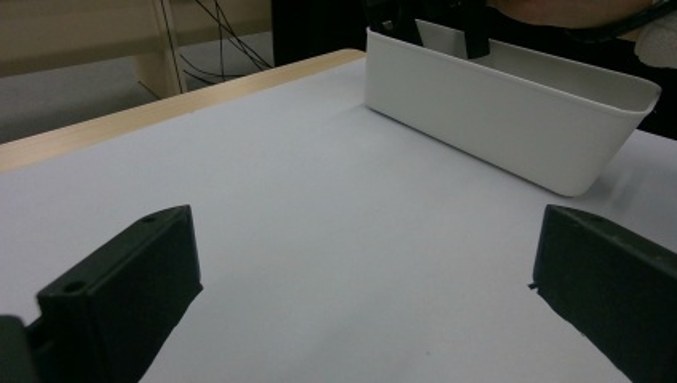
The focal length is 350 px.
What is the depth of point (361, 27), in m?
1.230
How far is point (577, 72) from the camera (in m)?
0.357
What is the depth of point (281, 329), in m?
0.210
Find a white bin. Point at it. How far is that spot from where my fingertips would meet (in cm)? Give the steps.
Where the fingertips would meet: at (368, 214), depth ≈ 11.4 cm
White bin: at (534, 110), depth ≈ 30.8 cm
Ahead = object depth - fingertip depth = 30.8 - 11.4 = 19.4 cm
Right of the fingertips ≈ 16.5 cm
Down from the fingertips ≈ -8.0 cm
Total distance = sqrt(ahead^2 + right^2 + down^2) = sqrt(19.4^2 + 16.5^2 + (-8.0)^2) = 26.7 cm
